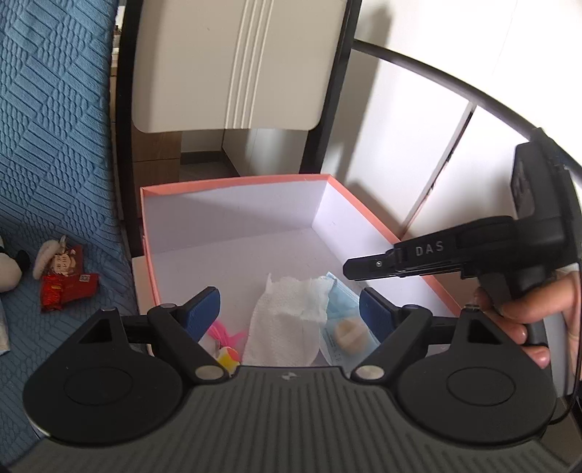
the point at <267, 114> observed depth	38.1 centimetres
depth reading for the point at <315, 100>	41.0 centimetres
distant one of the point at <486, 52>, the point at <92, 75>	the point at <486, 52>
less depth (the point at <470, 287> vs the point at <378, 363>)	the point at <378, 363>
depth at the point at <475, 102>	31.5 centimetres
